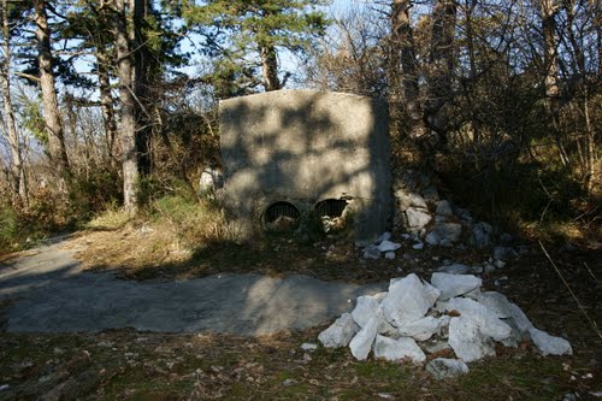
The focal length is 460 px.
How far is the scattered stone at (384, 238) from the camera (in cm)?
715.8
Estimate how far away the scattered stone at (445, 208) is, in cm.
734.0
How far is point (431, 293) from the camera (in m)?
3.936
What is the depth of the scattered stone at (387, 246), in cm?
684.4
